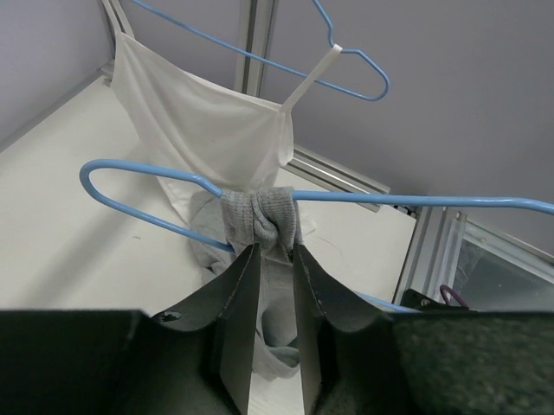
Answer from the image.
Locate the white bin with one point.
The camera can't see the white bin from here.

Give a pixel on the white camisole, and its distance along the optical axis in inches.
<199, 121>, 18.4 inches

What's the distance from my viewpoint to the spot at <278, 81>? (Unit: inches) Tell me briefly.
Roughly 22.5 inches.

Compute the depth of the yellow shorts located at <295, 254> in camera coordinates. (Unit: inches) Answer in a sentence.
No yellow shorts in view, so I can't say.

